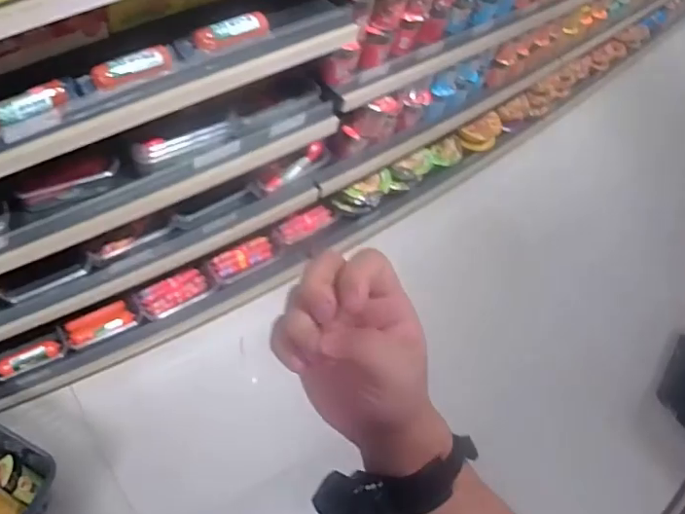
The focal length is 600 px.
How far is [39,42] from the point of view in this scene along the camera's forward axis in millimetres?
820

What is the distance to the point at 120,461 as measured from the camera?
135.8 cm

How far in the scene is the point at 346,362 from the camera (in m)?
0.34

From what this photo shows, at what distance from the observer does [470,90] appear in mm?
1743

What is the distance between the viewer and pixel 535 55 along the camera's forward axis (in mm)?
1902

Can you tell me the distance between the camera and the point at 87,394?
1.39 metres

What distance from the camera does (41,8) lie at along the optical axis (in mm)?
606

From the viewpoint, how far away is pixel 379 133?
1527 mm
